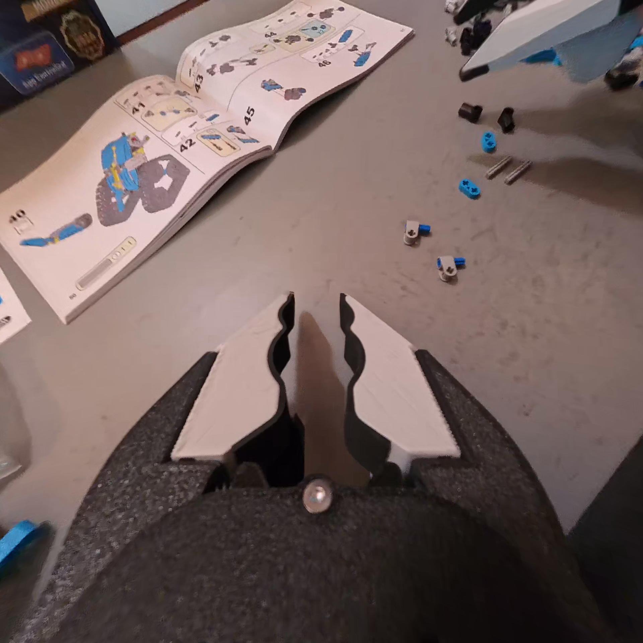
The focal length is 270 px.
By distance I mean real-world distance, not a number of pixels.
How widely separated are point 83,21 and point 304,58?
0.20m

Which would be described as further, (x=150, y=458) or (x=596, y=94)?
(x=596, y=94)

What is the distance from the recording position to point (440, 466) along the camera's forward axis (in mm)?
61

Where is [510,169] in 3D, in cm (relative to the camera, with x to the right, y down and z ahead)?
(13.5, -10.9, 19.4)

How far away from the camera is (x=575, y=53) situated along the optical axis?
0.14m

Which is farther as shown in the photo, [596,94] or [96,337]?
[596,94]

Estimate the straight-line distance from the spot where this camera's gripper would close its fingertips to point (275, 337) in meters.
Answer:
0.06

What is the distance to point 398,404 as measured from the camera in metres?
0.07

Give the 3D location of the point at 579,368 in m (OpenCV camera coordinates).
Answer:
(0.142, 0.026, 0.148)

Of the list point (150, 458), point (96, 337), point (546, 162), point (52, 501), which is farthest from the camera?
point (546, 162)

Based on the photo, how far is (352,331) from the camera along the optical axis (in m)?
0.10

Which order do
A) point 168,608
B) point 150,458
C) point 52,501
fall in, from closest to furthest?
point 168,608 < point 150,458 < point 52,501

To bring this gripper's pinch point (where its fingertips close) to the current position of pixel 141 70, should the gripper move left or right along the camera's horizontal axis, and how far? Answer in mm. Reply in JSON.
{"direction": "left", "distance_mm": 167}

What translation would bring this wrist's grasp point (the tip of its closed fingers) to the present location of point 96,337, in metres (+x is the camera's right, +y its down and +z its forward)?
(-0.140, 0.024, 0.015)

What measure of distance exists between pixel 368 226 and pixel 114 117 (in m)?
0.21

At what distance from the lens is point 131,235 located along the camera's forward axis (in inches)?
7.27

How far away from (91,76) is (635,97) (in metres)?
0.46

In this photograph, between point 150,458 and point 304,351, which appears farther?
point 304,351

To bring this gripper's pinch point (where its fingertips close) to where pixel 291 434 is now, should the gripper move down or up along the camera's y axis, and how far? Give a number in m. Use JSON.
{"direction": "down", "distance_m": 0.075}

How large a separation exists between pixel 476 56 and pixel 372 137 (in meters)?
0.07

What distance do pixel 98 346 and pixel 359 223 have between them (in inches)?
7.26

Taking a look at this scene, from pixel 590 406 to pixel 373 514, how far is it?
0.16m

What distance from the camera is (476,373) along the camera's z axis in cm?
15.0

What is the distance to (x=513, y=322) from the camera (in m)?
0.16

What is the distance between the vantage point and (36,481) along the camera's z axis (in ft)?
0.47

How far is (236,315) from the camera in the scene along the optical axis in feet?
0.55

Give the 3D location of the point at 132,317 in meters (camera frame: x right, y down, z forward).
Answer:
(-0.120, -0.002, 0.171)
